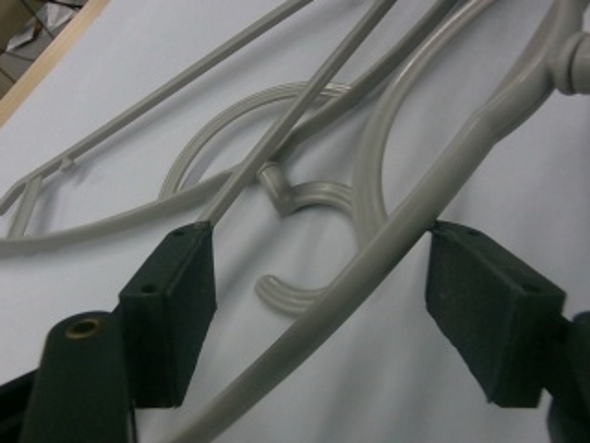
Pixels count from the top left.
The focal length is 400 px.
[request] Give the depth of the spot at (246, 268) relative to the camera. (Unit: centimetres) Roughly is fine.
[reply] Approximately 19 centimetres
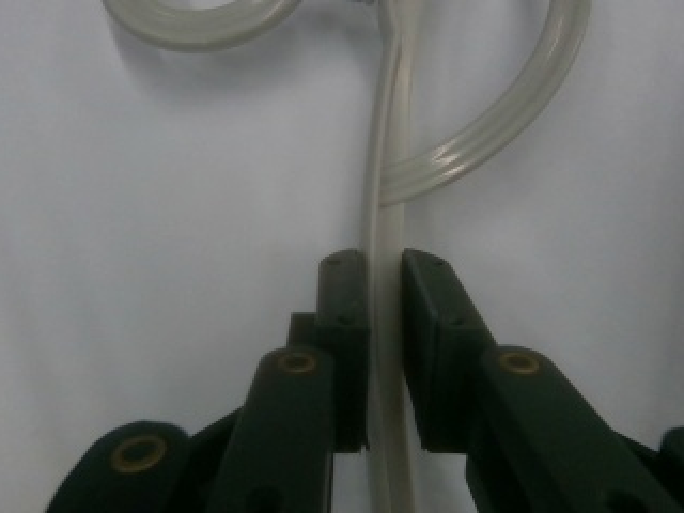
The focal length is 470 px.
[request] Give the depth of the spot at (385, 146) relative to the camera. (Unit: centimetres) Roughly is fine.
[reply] Approximately 10 centimetres
